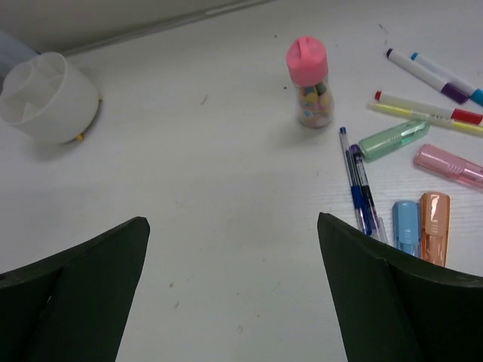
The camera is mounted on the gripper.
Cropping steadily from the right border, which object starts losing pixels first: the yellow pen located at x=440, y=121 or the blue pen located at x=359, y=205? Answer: The yellow pen.
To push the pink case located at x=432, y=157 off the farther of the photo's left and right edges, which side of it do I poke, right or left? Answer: Right.
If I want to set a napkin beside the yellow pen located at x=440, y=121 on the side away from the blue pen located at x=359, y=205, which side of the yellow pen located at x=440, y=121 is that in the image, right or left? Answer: Right.
